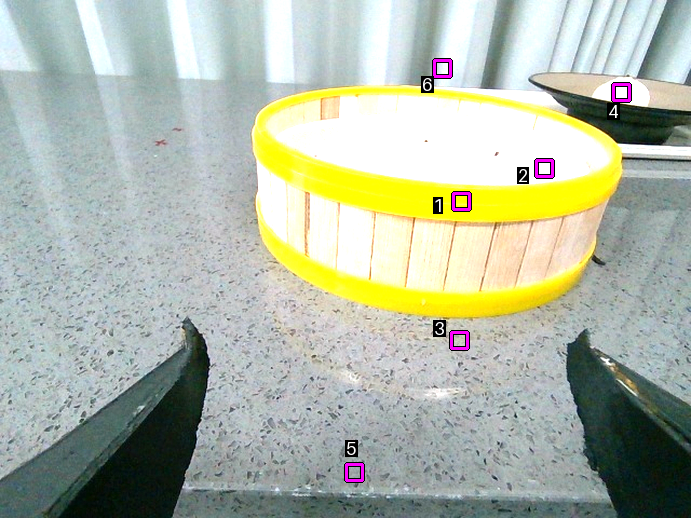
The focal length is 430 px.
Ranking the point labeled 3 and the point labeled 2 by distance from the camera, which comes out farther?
the point labeled 2
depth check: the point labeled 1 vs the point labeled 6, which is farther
the point labeled 6
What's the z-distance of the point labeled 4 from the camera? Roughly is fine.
0.43 m
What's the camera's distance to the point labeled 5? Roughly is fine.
0.14 m
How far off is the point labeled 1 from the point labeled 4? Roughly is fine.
0.37 m
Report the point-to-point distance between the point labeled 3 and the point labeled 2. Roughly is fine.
0.18 m
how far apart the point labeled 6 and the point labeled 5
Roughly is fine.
0.71 m
